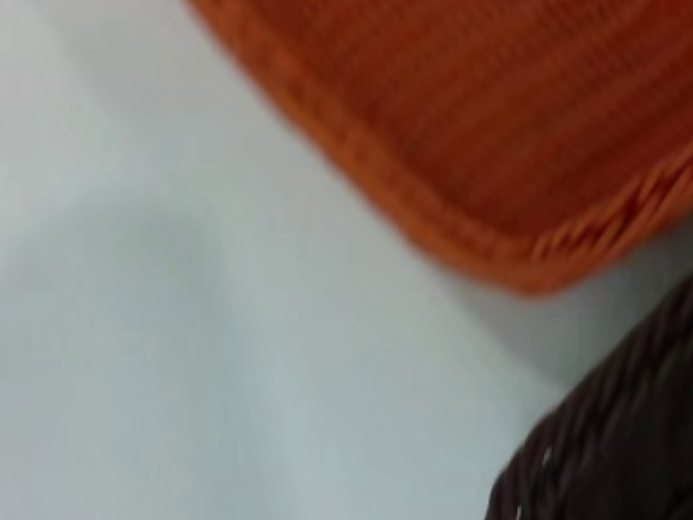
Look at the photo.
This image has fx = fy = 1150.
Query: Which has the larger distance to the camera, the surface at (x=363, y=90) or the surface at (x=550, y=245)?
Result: The surface at (x=363, y=90) is farther.
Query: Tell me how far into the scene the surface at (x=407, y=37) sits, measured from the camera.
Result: Its depth is about 42.6 cm.
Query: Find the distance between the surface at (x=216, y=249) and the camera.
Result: 40.7 cm from the camera.
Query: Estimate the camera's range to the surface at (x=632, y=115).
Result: It's 40.4 cm away.
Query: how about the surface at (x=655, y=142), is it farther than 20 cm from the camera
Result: yes
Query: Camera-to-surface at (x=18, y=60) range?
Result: Approximately 44.7 cm.
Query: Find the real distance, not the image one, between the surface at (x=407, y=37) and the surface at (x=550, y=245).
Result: I get 15.5 cm.
